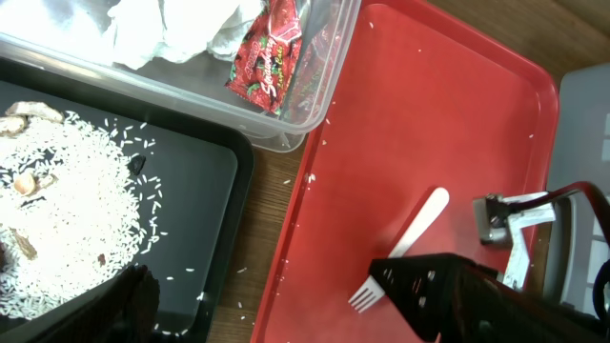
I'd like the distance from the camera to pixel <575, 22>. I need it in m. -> 0.421m or so.
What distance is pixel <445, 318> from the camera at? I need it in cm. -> 20.9cm or so.
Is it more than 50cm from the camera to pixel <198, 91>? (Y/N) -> N
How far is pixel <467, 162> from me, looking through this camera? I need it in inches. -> The camera is 13.9in from pixel <467, 162>.
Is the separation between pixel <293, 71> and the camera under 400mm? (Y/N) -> Y
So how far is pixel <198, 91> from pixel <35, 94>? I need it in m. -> Just about 0.117m.
